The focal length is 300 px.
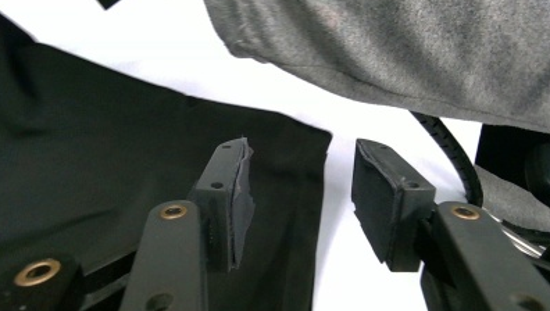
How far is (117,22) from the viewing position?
27.1cm

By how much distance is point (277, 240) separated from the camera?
17.0 centimetres

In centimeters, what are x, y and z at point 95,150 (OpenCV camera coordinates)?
(-10.4, -0.3, 17.5)

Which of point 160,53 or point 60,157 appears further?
point 160,53

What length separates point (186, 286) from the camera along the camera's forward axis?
51 mm

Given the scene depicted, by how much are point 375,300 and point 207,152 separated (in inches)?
5.07

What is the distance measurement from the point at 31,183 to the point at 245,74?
0.558ft

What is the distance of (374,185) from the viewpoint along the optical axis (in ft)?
0.303

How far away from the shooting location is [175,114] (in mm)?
192

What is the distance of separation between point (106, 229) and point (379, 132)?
0.690 feet

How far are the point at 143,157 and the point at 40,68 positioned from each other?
0.089m

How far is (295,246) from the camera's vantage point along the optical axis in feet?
0.559

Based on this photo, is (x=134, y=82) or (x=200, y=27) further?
(x=200, y=27)

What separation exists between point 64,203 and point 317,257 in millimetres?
137

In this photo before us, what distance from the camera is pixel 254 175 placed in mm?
194

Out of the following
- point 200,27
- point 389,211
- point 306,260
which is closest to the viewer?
point 389,211

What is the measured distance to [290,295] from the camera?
153 millimetres

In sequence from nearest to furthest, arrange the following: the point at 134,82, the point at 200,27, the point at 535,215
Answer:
1. the point at 134,82
2. the point at 200,27
3. the point at 535,215

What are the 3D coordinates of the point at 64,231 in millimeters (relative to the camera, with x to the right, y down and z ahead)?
(-101, 37, 146)

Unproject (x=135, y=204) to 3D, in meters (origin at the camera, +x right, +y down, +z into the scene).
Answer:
(-0.074, 0.026, 0.161)

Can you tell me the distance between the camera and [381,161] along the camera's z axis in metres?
0.093

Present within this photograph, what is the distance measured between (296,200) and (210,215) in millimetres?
118

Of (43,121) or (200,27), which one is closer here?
(43,121)
